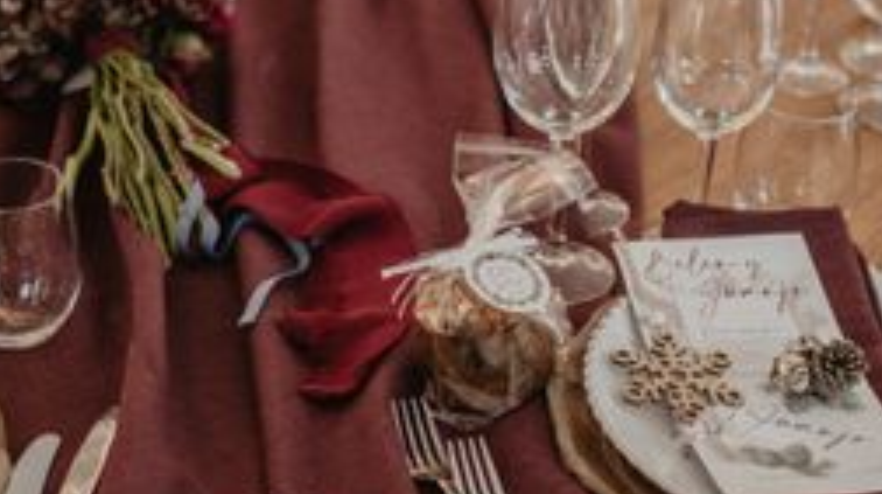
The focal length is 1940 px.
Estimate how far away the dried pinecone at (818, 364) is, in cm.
117.6
